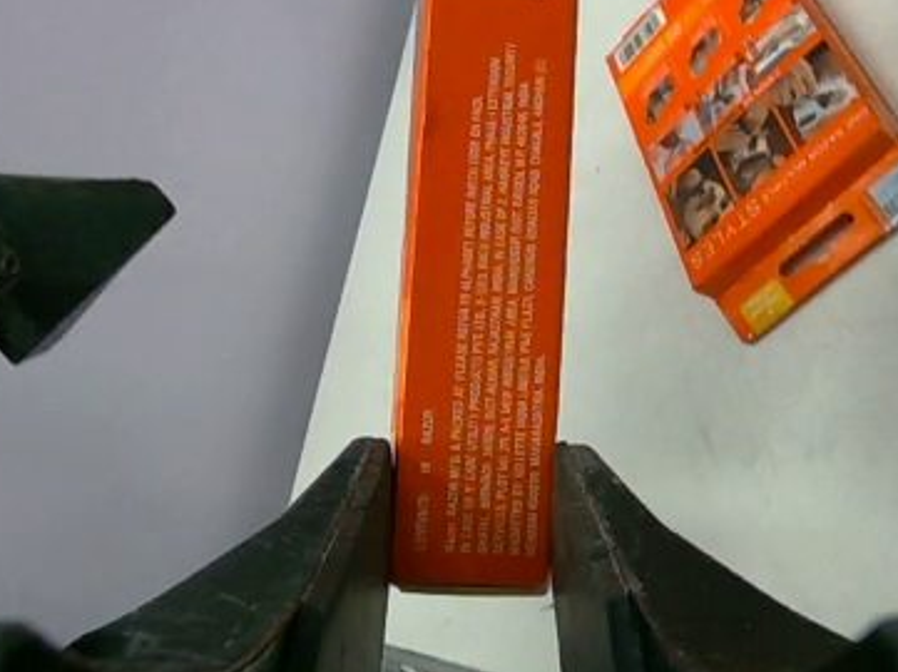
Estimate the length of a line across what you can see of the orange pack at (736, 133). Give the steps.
True size ≈ 9.7 cm
Edges: (660, 188), (851, 52)
Apparent size = √((851 − 660)² + (188 − 52)²) = 234 px
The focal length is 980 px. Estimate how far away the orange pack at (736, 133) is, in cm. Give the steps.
Distance from the camera = focal length × true size / apparent size = 980 × 9.7 / 234 = 40.6 cm
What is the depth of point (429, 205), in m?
0.147
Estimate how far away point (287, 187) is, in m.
0.801
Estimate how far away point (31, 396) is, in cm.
67.0
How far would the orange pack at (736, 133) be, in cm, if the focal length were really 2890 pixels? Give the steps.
Distance from the camera = focal length × true size / apparent size = 2890 × 9.7 / 234 = 119.8 cm
